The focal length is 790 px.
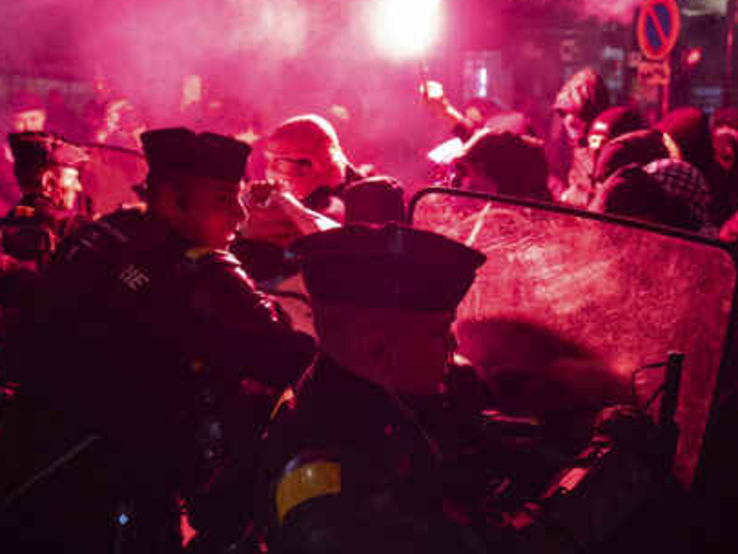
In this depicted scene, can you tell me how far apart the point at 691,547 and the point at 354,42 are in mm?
11824

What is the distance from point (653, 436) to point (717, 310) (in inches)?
12.1

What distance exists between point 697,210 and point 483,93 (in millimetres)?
13303

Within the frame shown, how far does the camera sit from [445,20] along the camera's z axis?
15.2 meters

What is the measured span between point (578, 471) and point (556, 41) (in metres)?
17.2

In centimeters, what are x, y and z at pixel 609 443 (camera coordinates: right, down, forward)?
(53, 37, 173)

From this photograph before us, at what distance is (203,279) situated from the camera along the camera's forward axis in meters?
2.52

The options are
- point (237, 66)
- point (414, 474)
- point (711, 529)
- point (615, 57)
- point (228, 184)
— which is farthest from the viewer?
point (615, 57)

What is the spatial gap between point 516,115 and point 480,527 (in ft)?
22.9

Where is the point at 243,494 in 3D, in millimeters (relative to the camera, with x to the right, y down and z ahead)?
(-427, 743, 2703)

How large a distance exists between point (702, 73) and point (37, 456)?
890 inches

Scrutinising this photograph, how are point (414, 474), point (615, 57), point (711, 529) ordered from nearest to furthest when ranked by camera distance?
1. point (414, 474)
2. point (711, 529)
3. point (615, 57)

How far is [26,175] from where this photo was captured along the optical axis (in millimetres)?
4194

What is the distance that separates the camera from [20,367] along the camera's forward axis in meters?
2.58

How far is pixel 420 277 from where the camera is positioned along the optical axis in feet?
5.47

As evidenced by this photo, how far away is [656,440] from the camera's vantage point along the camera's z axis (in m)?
1.71

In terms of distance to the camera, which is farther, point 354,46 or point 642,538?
point 354,46

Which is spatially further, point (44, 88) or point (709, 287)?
point (44, 88)

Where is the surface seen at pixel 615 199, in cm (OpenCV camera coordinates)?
(102, -32, 323)

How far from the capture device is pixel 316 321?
177 cm

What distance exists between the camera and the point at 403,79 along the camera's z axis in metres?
14.0

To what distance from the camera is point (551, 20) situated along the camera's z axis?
17192 mm

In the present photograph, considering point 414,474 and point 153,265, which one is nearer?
point 414,474
